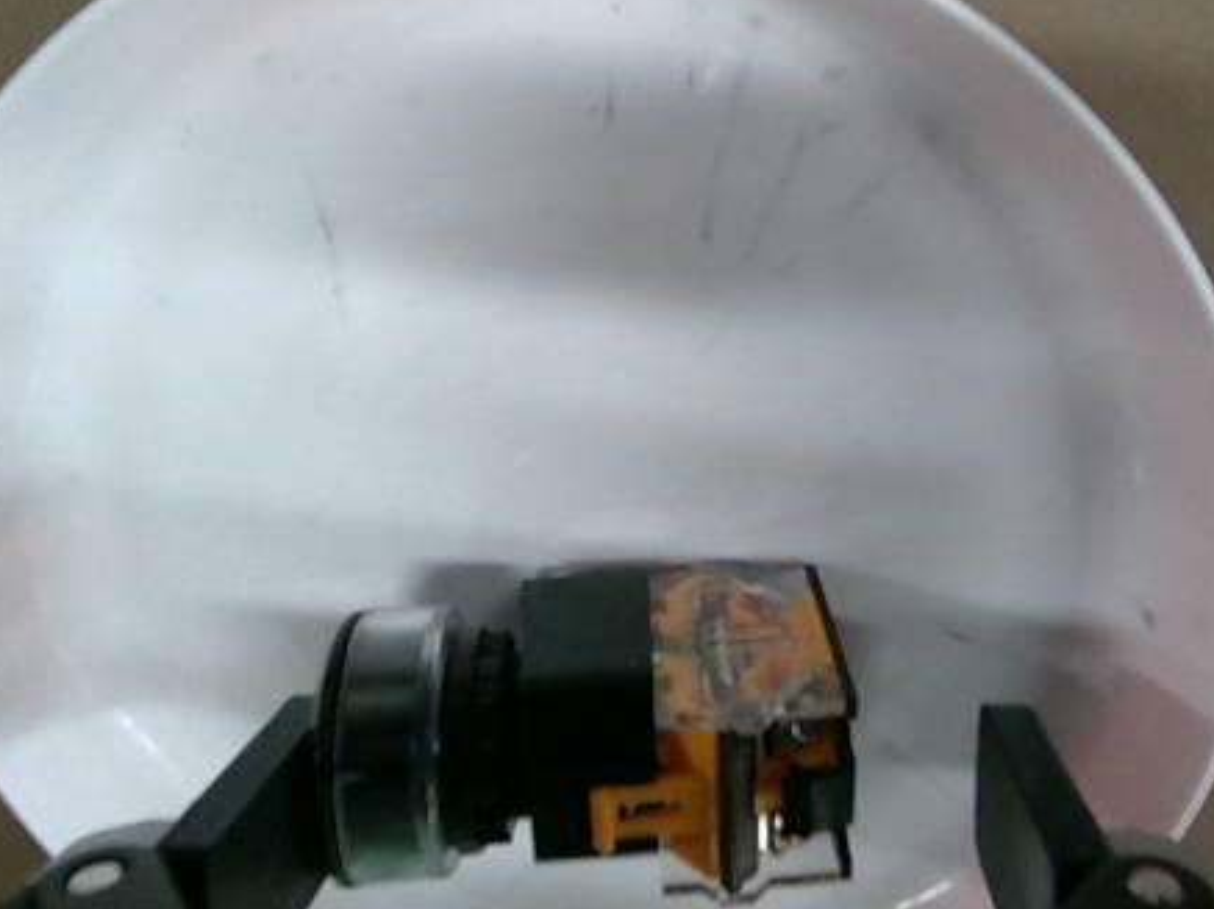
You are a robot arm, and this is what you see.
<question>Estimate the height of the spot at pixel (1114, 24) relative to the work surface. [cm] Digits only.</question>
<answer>0.0</answer>
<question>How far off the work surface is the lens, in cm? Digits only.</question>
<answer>14.4</answer>
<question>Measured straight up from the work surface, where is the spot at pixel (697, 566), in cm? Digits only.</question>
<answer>0.0</answer>
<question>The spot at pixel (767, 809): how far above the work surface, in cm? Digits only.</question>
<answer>3.5</answer>
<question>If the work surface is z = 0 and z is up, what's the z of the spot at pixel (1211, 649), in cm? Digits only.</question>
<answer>1.6</answer>
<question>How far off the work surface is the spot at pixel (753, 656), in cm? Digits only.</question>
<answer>2.4</answer>
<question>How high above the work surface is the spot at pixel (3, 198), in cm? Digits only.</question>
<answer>1.6</answer>
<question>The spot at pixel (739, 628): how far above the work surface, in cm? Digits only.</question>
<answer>1.8</answer>
